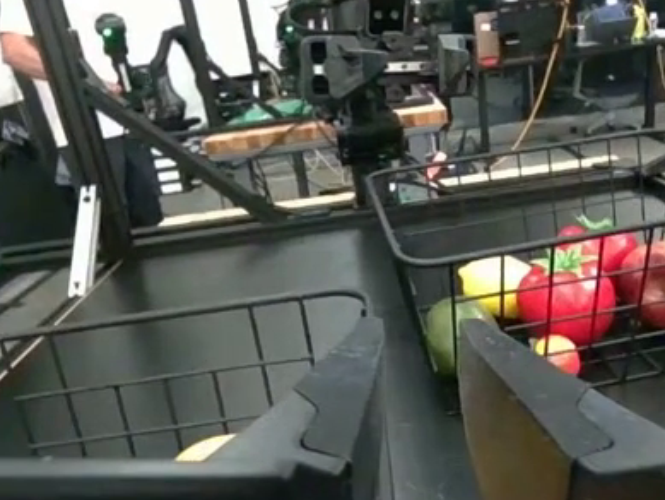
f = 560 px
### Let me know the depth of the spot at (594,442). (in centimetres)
About 5.9 centimetres from the camera.

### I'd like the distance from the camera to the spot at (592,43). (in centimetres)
About 356.8 centimetres.

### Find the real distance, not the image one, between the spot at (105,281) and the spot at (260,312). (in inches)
Approximately 10.7 inches.

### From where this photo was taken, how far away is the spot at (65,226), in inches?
About 140.1 inches from the camera.

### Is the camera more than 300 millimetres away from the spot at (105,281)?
yes

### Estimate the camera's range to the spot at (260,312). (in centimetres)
Roughly 55.9 centimetres.

